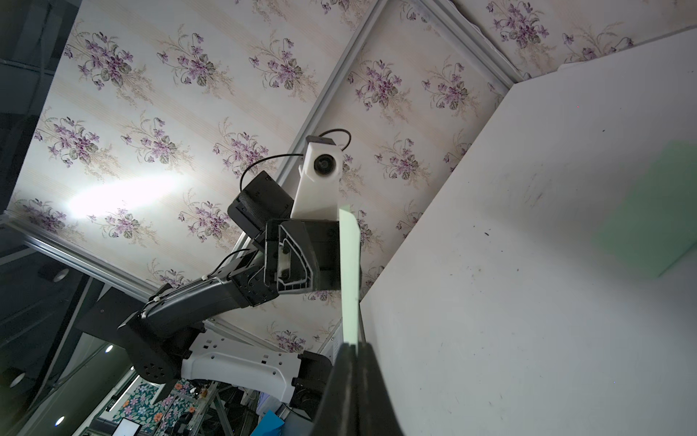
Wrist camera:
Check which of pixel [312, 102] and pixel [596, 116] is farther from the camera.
pixel [312, 102]
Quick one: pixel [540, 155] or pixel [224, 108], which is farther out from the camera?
pixel [224, 108]
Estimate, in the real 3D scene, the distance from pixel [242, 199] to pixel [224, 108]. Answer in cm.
42.8
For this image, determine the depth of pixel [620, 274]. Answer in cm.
25.0
